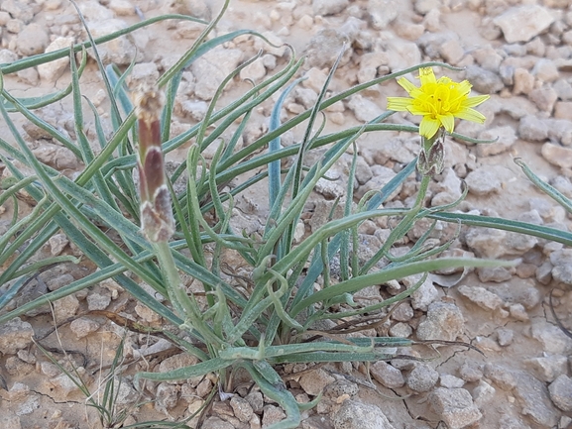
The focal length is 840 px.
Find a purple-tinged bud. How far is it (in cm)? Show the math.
Location: (153, 168)
Opposite edges: (145, 87), (157, 240)
Apparent size = sqrt((157 - 145)**2 + (240 - 87)**2) = 153 px
Actual size ~ 3.1 cm
Distance = focal length * actual size / apparent size = 840 * 3.1 / 153 = 17.0 cm
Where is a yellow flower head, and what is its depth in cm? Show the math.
Location: (437, 102)
Opposite edges: (388, 97), (484, 116)
Apparent size = sqrt((484 - 388)**2 + (116 - 97)**2) = 98 px
Actual size ~ 2.8 cm
Distance = focal length * actual size / apparent size = 840 * 2.8 / 98 = 24.0 cm
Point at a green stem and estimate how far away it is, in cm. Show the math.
Location: (180, 293)
Opposite edges: (154, 242), (211, 343)
Apparent size = sqrt((211 - 154)**2 + (343 - 242)**2) = 116 px
Actual size ~ 2.9 cm
Distance = focal length * actual size / apparent size = 840 * 2.9 / 116 = 21.0 cm
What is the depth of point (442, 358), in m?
0.285
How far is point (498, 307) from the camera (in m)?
0.301
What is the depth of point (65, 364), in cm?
26.3
